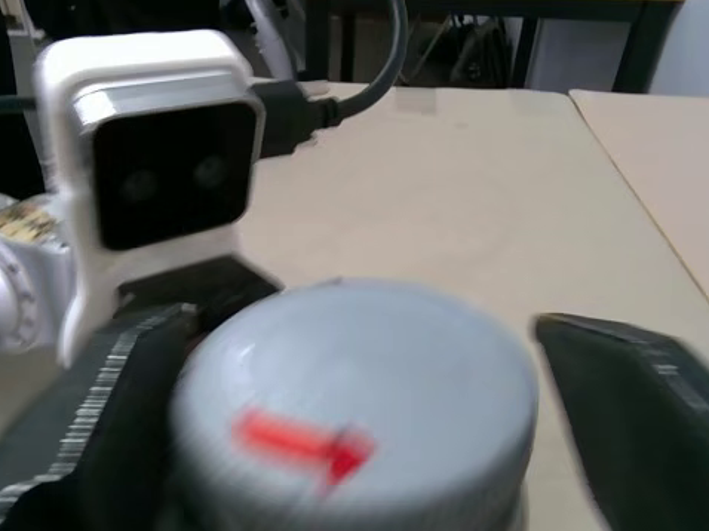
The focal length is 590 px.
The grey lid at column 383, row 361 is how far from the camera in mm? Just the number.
80
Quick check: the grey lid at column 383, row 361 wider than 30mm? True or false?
True.
